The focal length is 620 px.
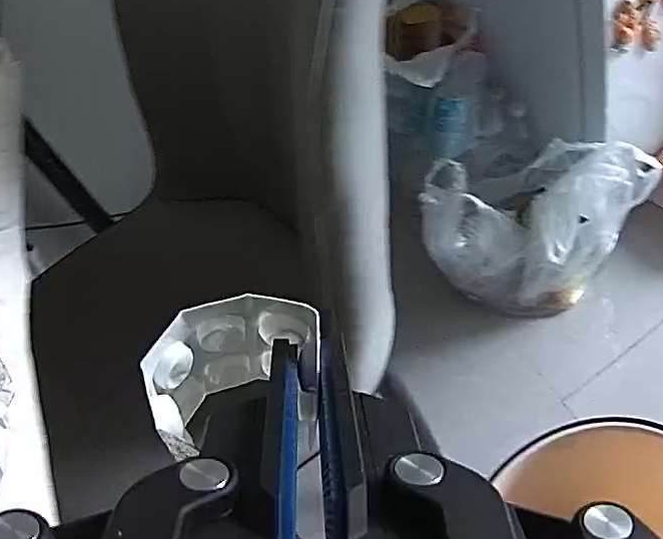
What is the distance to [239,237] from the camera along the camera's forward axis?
2.342 ft

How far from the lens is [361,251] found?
0.437 metres

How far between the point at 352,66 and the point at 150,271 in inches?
17.79

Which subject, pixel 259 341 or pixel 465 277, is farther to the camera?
pixel 465 277

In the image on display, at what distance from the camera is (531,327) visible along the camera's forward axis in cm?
103.1

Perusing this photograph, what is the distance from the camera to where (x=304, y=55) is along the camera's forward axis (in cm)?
34.6

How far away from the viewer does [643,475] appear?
1.619ft

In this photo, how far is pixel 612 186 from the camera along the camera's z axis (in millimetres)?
867

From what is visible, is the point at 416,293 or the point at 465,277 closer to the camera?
the point at 465,277

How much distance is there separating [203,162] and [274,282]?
0.194 meters

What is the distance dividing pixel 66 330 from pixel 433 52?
0.730 m

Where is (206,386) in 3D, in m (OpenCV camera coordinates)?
(-0.027, 0.026, 0.131)

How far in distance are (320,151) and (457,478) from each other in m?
0.304

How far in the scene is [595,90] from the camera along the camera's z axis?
891 mm

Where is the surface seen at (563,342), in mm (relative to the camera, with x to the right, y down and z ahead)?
(394, 130, 997)

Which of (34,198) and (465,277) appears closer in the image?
(465,277)

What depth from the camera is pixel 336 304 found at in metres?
0.465
